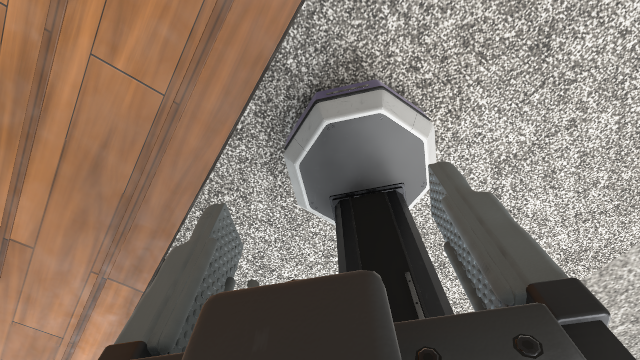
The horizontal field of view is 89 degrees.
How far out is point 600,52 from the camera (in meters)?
1.110

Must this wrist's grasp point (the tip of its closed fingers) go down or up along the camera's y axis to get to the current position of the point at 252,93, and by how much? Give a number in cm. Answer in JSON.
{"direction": "up", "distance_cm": 12.4}

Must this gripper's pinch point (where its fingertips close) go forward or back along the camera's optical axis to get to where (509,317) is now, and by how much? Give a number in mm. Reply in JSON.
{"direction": "back", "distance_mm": 93}

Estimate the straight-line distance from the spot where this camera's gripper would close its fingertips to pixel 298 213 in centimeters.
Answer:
127.7

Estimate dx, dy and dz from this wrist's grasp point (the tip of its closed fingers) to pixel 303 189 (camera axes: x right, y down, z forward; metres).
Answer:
(-0.059, 0.018, 0.922)

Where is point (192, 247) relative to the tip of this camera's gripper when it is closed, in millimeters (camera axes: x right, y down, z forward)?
(-54, 13, -31)

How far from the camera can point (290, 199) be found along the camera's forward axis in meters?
1.390

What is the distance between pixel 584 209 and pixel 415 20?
3.628 ft

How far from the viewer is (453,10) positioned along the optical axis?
3.451 feet

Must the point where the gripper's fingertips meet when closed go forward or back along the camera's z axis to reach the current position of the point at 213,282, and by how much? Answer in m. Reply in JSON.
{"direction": "back", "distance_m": 0.029}

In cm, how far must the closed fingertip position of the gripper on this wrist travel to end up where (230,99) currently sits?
29.8

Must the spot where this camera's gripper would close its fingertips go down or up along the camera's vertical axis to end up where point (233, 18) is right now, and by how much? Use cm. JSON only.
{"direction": "up", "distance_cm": 19.4}

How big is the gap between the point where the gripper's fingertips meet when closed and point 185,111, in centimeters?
32.7

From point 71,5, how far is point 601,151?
1659mm

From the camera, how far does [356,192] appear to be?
107.5cm

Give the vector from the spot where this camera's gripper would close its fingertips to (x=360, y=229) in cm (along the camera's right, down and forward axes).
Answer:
(10.9, 12.5, 75.8)

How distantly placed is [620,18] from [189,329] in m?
1.508

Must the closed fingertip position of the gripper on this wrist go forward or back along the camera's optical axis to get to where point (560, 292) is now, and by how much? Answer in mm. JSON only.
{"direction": "back", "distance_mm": 82}

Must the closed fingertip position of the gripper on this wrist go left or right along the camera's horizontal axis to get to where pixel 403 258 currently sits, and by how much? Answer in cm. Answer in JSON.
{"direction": "right", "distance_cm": 19.5}

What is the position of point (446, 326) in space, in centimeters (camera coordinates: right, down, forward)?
(2.5, 2.9, 6.6)
